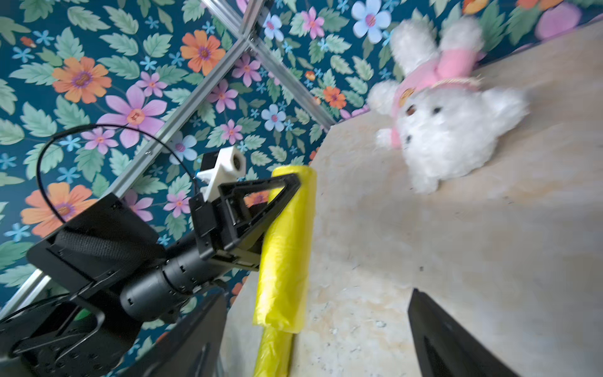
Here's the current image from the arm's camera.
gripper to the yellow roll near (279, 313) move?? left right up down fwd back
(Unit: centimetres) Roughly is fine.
3 cm to the left; 8 cm down; 5 cm forward
